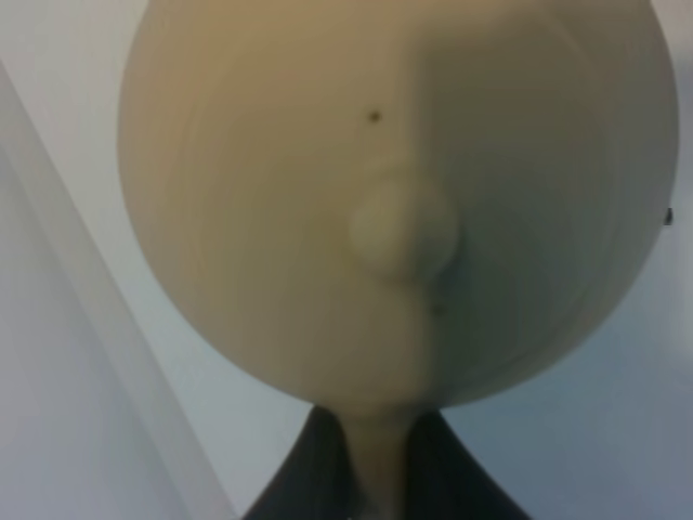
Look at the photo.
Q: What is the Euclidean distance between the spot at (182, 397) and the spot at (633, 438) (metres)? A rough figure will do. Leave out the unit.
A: 0.21
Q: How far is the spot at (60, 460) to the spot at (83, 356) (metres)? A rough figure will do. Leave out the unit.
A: 0.05
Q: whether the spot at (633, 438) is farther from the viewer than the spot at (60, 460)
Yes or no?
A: No.
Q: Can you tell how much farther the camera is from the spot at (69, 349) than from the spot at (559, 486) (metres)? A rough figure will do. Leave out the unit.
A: 0.09
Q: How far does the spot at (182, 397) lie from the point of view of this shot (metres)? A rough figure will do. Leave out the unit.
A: 0.34
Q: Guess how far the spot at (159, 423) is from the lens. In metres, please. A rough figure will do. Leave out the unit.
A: 0.35
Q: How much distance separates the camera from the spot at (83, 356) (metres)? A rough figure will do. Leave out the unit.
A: 0.35
